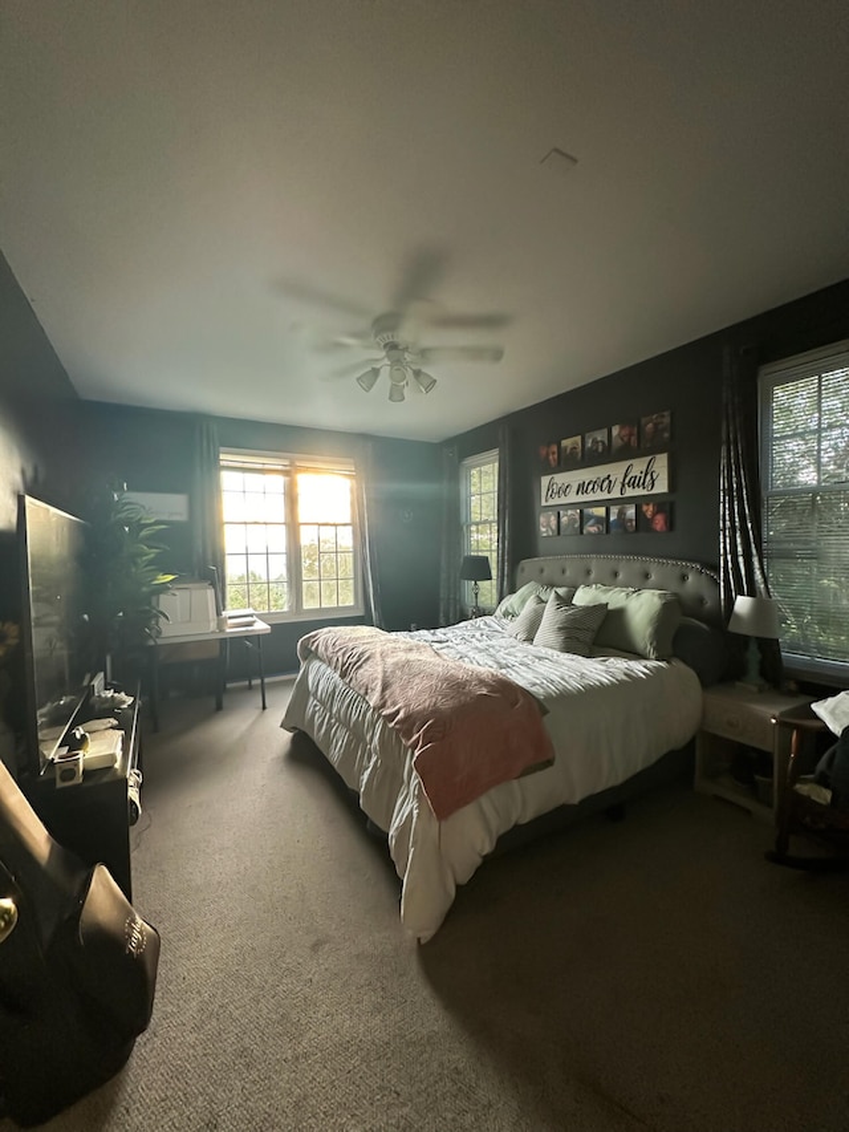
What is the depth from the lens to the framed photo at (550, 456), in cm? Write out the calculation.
Edges: (548, 442), (549, 472)
Actual size across the line of sight ≈ 28.0 cm
Size in pixels = √((549 - 548)² + (472 - 442)²) = 30 px
Focal length ≈ 430 px
Distance = focal length × actual size / size in pixels = 430 × 28.0 / 30 = 401.3 cm
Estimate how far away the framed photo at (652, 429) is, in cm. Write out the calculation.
Edges: (657, 412), (657, 451)
Actual size across the line of sight ≈ 29.0 cm
Size in pixels = 451 - 412 = 39 px
Distance = focal length × actual size / size in pixels = 430 × 29.0 / 39 = 319.7 cm
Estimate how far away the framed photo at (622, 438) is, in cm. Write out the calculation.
Edges: (625, 423), (625, 456)
Actual size across the line of sight ≈ 25.8 cm
Size in pixels = 456 - 423 = 33 px
Distance = focal length × actual size / size in pixels = 430 × 25.8 / 33 = 336.2 cm
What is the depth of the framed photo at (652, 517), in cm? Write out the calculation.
Edges: (636, 516), (672, 516)
Actual size across the line of sight ≈ 26.9 cm
Size in pixels = 672 - 636 = 36 px
Distance = focal length × actual size / size in pixels = 430 × 26.9 / 36 = 321.3 cm
